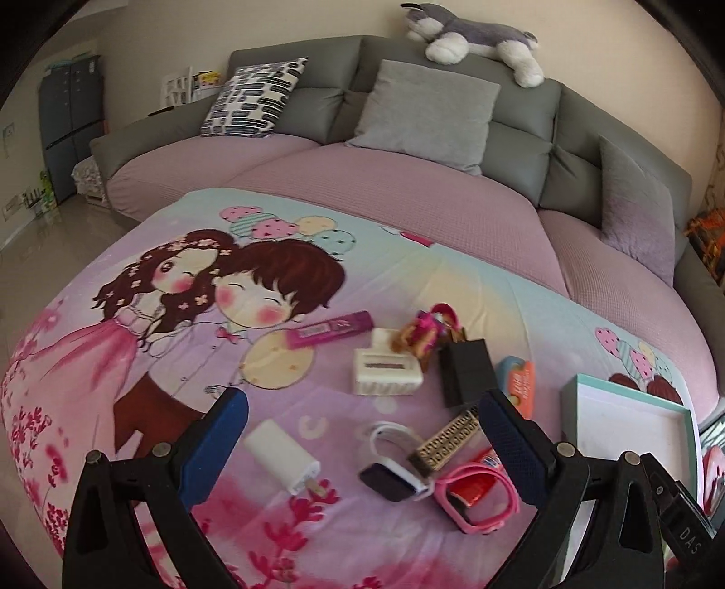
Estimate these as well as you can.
How far away from the viewer does point (446,535) sit? Tell me briefly. Looking through the camera, point (446,535) is about 14.4 cm away.
Kindly provide the distance between point (326,279) and the white charger located at (283,456). Reply in plain English. Straight-line distance, point (326,279) to the white charger located at (283,456): 20.0 cm.
Estimate, in the real 3D scene, the distance from point (253,525) to point (446,535). Tell me briefly. Point (253,525) and point (446,535) are 13.5 cm apart.
Range to the white charger located at (283,456)? Use a full sentence. The scene depth at the white charger located at (283,456) is 14.5 cm.
